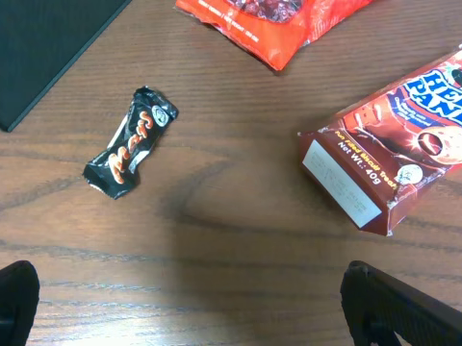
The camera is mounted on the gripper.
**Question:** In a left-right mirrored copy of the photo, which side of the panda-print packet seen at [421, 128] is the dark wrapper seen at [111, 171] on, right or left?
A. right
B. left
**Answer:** A

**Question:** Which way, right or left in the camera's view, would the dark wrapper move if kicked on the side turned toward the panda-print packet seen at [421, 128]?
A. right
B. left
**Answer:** B

